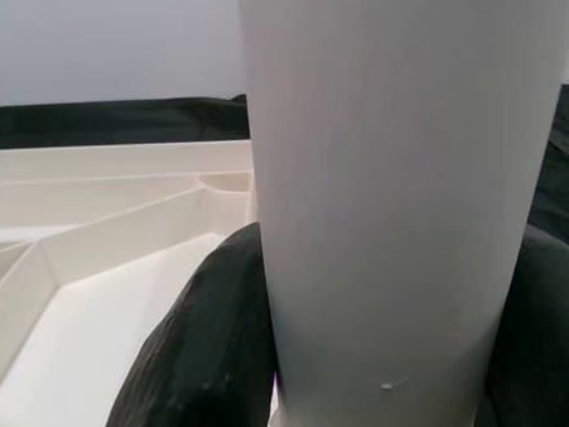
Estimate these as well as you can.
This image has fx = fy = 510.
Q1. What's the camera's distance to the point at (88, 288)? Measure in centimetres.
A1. 27.0

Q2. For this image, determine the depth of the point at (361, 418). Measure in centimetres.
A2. 7.0

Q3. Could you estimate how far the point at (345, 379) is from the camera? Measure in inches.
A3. 2.7

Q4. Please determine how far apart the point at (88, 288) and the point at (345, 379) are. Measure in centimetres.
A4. 23.0

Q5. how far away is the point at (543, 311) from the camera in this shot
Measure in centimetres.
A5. 6.1

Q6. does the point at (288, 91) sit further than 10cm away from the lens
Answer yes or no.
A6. No.

